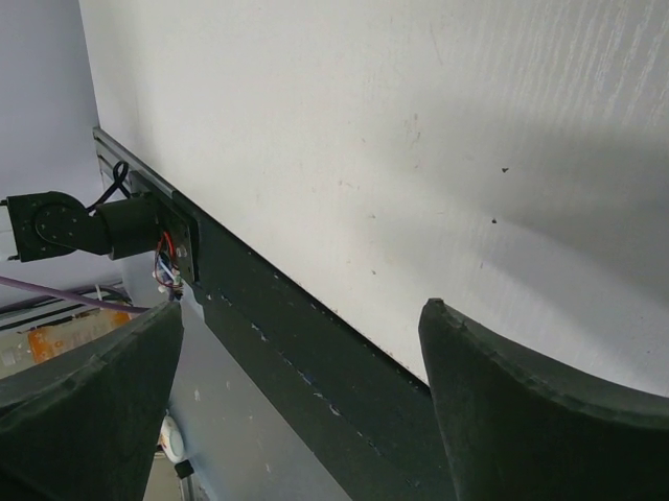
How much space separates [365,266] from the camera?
0.236 meters

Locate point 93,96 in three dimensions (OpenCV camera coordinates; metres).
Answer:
(-0.375, -0.240, 0.678)

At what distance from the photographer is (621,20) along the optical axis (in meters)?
0.124

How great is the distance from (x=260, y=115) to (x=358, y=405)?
19.0cm

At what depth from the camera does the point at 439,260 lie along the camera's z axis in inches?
7.69

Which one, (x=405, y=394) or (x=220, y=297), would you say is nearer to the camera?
(x=405, y=394)

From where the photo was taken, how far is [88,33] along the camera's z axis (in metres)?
0.576

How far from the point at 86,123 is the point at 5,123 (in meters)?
0.108

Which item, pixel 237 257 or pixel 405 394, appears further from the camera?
pixel 237 257

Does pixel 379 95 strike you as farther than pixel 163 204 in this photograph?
No

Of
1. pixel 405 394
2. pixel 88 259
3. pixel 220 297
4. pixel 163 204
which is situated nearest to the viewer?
pixel 405 394

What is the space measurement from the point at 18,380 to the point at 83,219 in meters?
0.421

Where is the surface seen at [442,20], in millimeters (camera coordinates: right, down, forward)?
(39, -83, 165)

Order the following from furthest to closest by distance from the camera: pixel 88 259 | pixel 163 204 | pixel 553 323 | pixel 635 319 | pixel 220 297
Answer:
pixel 88 259
pixel 163 204
pixel 220 297
pixel 553 323
pixel 635 319

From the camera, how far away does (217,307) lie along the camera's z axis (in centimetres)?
42.9

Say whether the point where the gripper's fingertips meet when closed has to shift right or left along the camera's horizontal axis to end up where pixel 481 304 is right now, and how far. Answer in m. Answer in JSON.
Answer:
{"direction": "right", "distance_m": 0.069}

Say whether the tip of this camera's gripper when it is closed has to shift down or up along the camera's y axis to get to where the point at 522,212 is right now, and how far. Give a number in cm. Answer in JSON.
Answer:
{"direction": "up", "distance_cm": 3.2}

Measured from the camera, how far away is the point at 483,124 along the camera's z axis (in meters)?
0.164

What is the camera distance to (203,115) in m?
0.349

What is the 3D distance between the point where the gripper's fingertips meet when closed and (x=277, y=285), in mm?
176

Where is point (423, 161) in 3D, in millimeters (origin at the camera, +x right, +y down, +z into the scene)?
(36, -37, 188)

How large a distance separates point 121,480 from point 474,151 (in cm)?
15.0

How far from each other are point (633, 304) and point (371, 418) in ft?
0.547

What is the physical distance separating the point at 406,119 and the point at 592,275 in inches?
3.63

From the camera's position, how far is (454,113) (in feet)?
0.563

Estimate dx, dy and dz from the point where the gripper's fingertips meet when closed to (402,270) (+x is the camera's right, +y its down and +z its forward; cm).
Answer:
(4.3, -0.9, 6.6)

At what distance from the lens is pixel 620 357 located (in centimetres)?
14.6
